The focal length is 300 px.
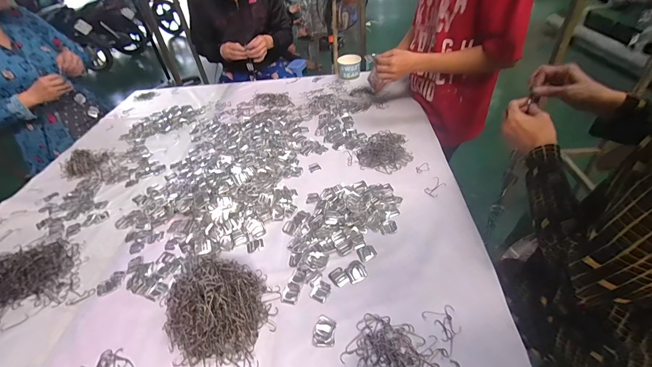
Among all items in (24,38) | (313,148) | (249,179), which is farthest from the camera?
(24,38)

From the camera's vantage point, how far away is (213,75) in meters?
2.229

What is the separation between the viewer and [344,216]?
65.1 cm

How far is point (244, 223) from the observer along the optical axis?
67.2 centimetres

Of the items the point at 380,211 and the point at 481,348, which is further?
the point at 380,211

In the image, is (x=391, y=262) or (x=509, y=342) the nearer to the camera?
(x=509, y=342)

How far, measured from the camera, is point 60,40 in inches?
48.22

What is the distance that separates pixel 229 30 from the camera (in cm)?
129.6

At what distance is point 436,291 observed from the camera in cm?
51.4

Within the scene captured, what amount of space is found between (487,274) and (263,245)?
0.434 metres

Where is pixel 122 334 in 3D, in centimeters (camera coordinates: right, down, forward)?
(-35.5, 26.5, 52.4)

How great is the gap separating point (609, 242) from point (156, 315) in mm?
677

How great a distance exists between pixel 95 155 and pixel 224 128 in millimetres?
413

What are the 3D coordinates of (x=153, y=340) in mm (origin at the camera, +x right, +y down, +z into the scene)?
(-295, 269, 512)

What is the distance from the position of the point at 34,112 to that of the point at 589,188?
224.9 cm

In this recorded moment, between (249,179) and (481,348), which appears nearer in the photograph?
(481,348)

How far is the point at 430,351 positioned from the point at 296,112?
835 millimetres

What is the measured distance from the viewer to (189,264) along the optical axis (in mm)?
617

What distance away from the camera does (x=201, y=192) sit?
72.4cm

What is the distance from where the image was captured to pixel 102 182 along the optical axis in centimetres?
86.5

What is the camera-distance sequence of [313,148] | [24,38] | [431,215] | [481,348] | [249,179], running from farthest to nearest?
[24,38] > [313,148] > [249,179] > [431,215] > [481,348]

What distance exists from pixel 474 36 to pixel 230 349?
2.968 feet

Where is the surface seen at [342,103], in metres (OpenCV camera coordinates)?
(0.060, -0.286, 1.075)
